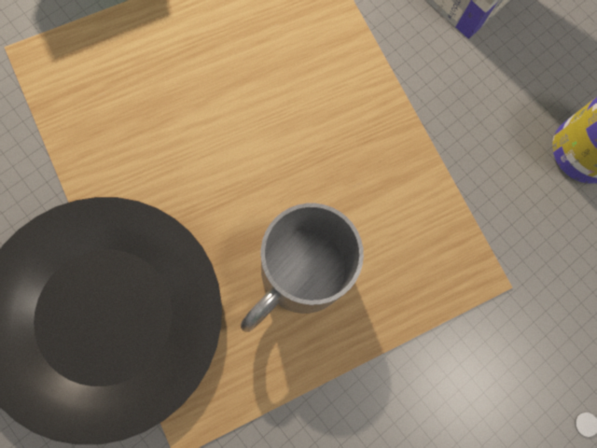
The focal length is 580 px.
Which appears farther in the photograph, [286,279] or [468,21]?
[468,21]

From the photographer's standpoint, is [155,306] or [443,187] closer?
[155,306]

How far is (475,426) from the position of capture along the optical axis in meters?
0.48

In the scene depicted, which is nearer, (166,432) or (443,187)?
(166,432)

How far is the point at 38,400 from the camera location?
45.5 cm

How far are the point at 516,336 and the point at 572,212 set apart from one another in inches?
5.03

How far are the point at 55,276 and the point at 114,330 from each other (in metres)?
0.07

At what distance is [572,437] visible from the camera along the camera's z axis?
1.599 ft

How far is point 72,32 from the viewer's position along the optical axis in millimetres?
541

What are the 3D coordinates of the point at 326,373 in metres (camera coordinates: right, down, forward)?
(0.024, 0.125, 0.485)

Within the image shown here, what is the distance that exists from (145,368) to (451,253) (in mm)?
277

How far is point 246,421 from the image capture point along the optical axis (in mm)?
473

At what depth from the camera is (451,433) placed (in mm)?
482

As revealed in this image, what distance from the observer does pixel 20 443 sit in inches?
18.14

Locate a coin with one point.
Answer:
(586,424)

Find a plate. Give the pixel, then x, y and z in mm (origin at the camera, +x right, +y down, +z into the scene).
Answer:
[104, 320], at (-160, 80, 480)

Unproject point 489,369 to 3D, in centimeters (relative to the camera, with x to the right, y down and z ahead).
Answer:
(16.2, 12.3, 49.6)

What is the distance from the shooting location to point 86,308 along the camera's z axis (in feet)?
1.58

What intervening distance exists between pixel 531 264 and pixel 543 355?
79 millimetres

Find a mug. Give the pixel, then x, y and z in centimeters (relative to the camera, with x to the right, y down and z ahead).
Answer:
(306,261), at (0.7, 3.3, 50.2)
